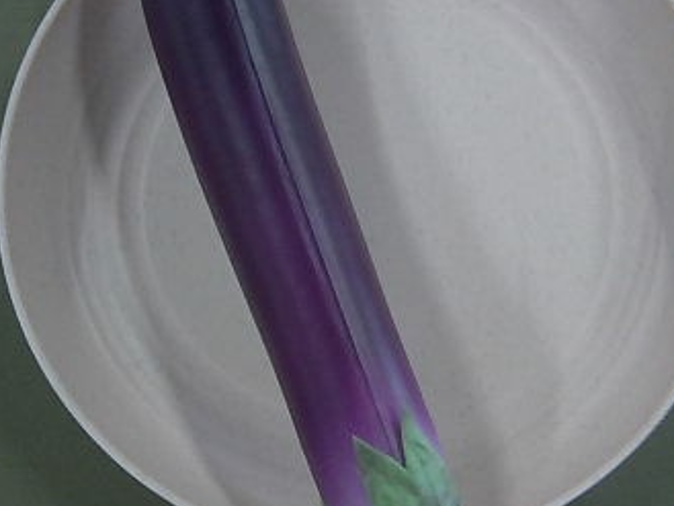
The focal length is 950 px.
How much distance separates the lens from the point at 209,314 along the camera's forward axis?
31.0 centimetres

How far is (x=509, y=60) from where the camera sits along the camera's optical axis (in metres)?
0.328

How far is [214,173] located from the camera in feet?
0.904

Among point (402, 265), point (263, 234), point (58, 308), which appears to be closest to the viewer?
point (263, 234)

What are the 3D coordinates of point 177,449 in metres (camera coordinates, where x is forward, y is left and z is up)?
(0.294, 0.050, -0.061)

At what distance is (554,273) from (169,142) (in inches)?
5.30

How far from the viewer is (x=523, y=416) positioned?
1.013 ft

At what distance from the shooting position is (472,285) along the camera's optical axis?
1.037ft

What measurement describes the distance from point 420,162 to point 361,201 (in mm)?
24

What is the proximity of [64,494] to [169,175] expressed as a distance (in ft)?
0.359

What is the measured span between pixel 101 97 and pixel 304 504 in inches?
5.71

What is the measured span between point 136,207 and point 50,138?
0.113ft

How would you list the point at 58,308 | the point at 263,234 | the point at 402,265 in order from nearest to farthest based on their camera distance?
the point at 263,234
the point at 58,308
the point at 402,265

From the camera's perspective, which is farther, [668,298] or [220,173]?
[668,298]

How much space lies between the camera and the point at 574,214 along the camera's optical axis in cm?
32.0

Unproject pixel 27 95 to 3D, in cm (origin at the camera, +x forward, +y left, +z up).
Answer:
(29.4, 9.4, 4.8)

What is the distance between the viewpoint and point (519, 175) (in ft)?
1.056

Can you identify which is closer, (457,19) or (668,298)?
(668,298)

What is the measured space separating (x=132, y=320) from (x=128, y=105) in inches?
2.76

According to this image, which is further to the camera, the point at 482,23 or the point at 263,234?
the point at 482,23

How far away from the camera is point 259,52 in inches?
10.75

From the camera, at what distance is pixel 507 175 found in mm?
322

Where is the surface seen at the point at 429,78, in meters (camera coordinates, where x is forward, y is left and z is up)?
(0.326, -0.031, 0.059)
